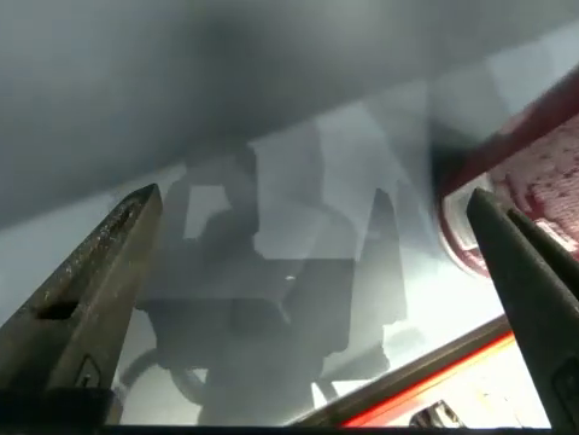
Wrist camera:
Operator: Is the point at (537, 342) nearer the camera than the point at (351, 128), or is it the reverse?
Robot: the point at (537, 342)
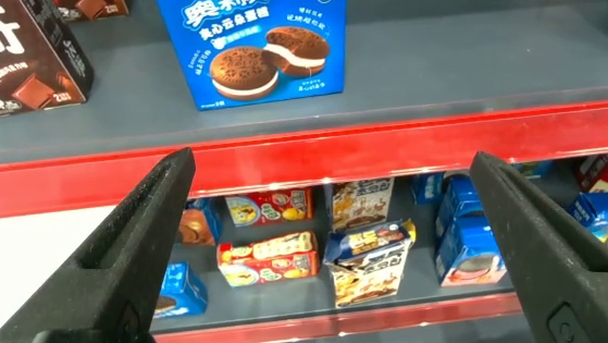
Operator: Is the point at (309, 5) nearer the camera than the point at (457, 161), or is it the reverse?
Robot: the point at (309, 5)
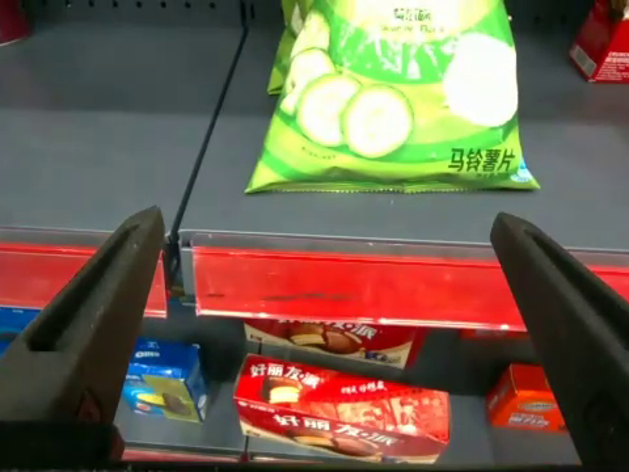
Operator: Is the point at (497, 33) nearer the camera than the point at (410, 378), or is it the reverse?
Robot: the point at (497, 33)
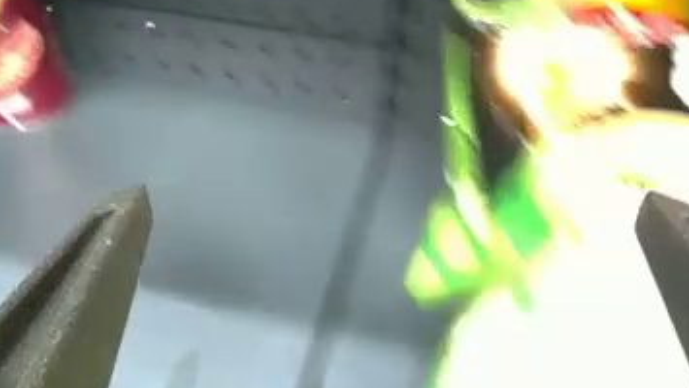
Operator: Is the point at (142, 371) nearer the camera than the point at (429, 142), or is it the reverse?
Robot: the point at (142, 371)
